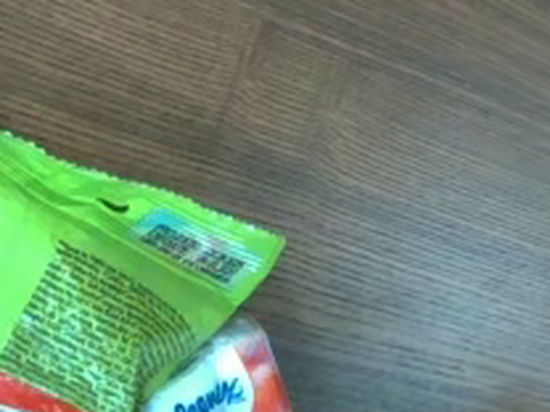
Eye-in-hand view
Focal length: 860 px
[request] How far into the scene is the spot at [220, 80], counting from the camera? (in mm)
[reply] 278 millimeters
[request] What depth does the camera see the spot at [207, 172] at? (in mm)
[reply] 280 millimeters
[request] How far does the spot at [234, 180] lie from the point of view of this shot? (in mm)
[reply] 285 millimeters
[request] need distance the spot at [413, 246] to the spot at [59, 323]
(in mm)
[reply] 148 millimeters
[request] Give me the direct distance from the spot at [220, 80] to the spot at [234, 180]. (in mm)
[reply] 33 millimeters
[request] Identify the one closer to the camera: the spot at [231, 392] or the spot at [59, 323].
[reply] The spot at [59, 323]
